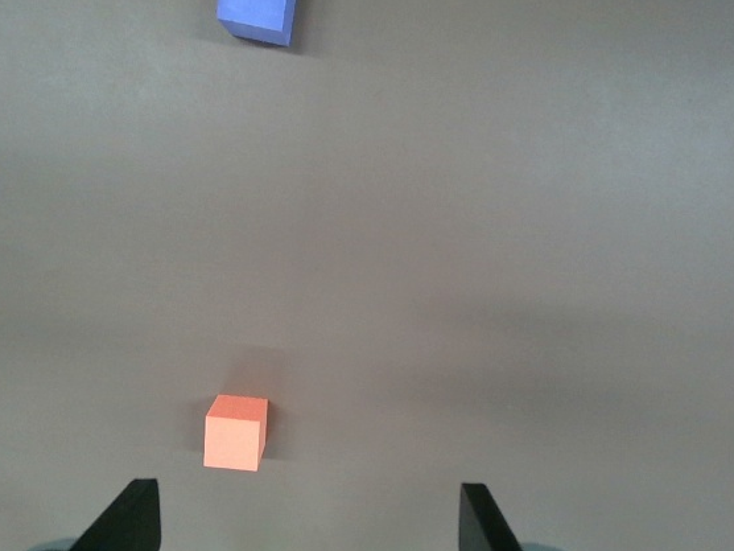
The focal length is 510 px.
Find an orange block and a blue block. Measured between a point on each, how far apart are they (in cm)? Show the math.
Orange block: pixel (236, 419), depth: about 55.5 cm
Blue block: pixel (258, 13), depth: about 45.3 cm
Gap across the image: about 38.6 cm
Depth gap = 55.5 - 45.3 = 10.2 cm
Distance = sqrt(gap across the image^2 + depth gap^2) = sqrt(38.6^2 + 10.2^2) = 39.9 cm
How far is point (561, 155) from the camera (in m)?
0.545
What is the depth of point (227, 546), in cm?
66.6
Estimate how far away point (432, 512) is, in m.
0.655
